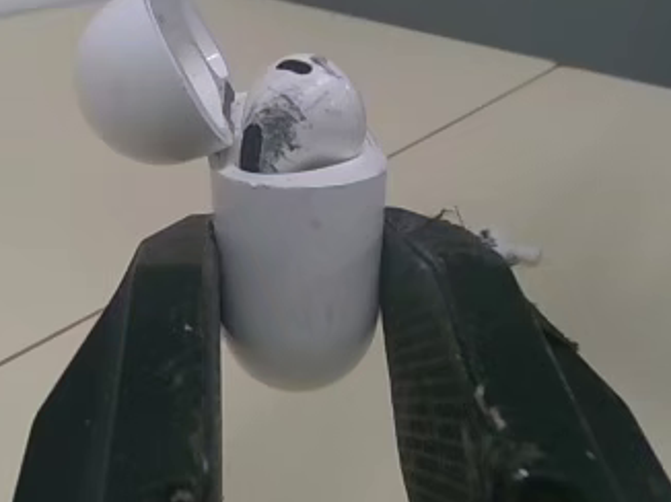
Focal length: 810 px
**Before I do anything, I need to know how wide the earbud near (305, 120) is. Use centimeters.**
around 1.3 cm

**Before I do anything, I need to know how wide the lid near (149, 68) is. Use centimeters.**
around 1.7 cm

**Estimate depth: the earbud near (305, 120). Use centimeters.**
around 8.6 cm

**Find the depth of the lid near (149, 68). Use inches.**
around 3.5 in

